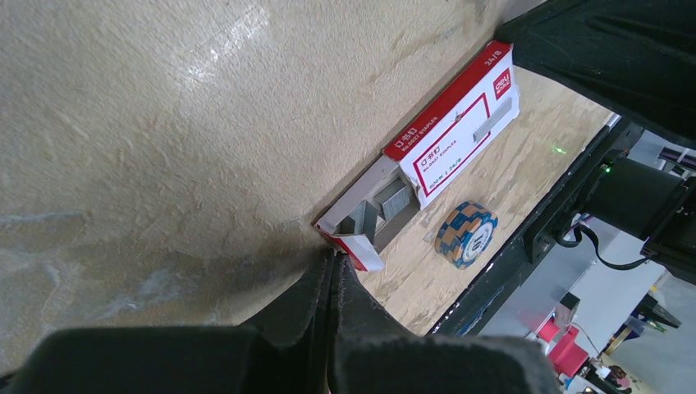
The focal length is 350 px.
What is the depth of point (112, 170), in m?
0.081
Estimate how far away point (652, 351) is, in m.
2.073
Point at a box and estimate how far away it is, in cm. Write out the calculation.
Location: (462, 119)
Endpoints: (344, 250), (512, 70)
Size in the image = √((512 − 344)² + (250 − 70)²) = 246 px
Physical size ≈ 10.3 cm
Distance from the camera = focal length × physical size / size in the image = 350 × 10.3 / 246 = 14.7 cm
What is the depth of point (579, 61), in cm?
13.1
